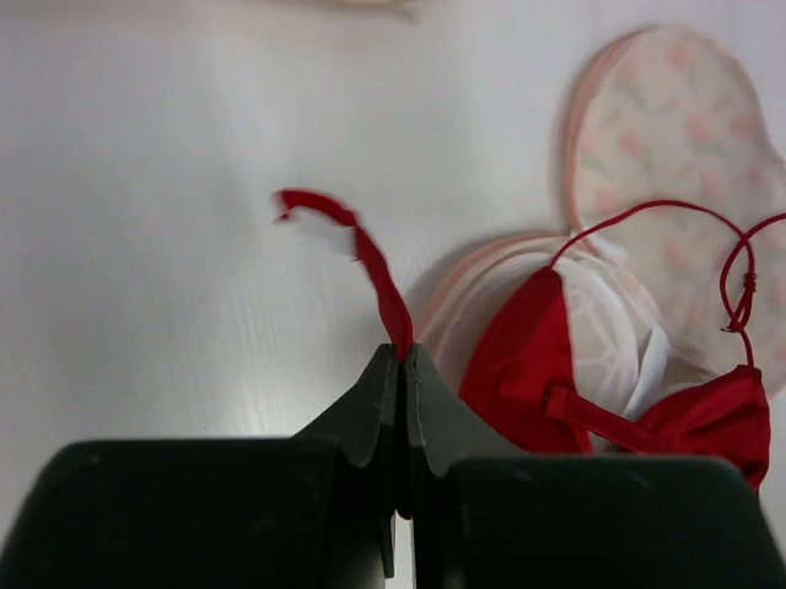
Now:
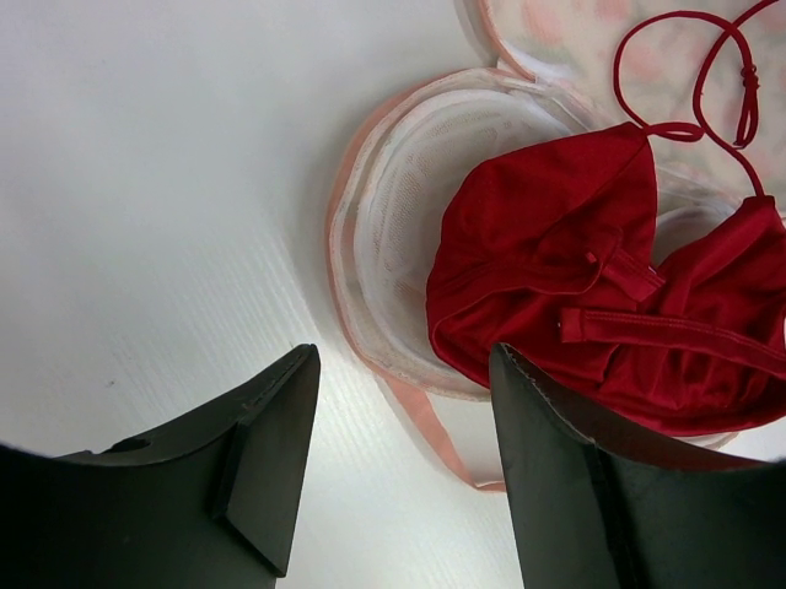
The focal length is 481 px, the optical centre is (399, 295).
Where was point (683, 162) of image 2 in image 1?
[694, 340]
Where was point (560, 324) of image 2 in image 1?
hidden
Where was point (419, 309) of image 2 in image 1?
hidden
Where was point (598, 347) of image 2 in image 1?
hidden
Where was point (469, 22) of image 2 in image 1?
[555, 196]
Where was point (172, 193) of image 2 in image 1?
[288, 288]
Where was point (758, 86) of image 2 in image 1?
[755, 290]
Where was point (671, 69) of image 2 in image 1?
[695, 263]
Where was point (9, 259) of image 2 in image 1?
[131, 319]
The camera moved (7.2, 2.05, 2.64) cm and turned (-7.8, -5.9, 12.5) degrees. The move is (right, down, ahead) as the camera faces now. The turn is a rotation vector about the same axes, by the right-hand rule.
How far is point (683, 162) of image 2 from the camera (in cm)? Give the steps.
Same point in image 1: (694, 340)
Lens distortion: small
With the camera's turn undone = (694, 340) rotated by (7.8, 5.9, -12.5) degrees = (764, 200)
Parallax in x = 764 − 683 = 81 px
Pixels from centre = 764 − 399 = 365 px
Depth = (focal length × move right − pixels from centre × move ahead) ÷ parallax = (481 × 7.2 − 365 × 2.64) ÷ 81 = (3463.2 − 963.6) ÷ 81 = 2499.6 ÷ 81 = 30.9 cm
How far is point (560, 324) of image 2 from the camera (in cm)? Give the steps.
Same point in image 1: hidden, so can't triangulate
Depth ≈ 24.7 cm
